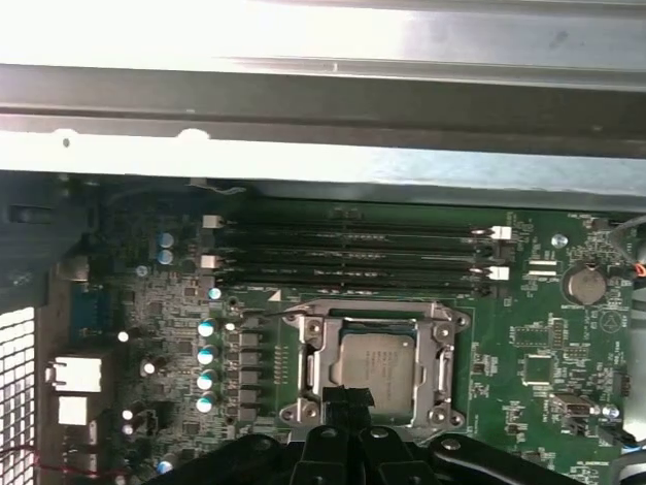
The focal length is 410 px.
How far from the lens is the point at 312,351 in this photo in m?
0.224

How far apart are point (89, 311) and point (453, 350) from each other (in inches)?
7.98

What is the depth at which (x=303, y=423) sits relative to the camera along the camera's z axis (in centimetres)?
22.5

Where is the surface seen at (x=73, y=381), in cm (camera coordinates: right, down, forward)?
(-12.3, 6.8, 19.7)

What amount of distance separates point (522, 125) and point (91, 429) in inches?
9.58

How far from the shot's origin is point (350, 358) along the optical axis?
22.0cm

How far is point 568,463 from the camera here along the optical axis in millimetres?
231

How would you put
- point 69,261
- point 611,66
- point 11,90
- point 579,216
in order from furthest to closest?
point 611,66, point 579,216, point 69,261, point 11,90

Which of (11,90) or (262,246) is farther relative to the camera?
(262,246)

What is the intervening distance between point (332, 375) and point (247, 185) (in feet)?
0.363

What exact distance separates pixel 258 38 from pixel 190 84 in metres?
0.200

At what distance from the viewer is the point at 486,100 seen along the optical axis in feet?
0.245

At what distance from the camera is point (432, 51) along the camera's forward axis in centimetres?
24.8

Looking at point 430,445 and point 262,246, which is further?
point 262,246

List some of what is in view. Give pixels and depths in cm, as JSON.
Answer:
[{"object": "cpu", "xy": [376, 364], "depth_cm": 22.0}, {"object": "case wall", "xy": [302, 99], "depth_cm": 7.4}, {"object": "coin battery", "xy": [583, 284], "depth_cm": 22.3}]

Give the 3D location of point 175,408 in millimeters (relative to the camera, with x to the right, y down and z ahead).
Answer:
(-84, 94, 228)

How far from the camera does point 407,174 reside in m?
0.075

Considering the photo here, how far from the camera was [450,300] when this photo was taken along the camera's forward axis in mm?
228
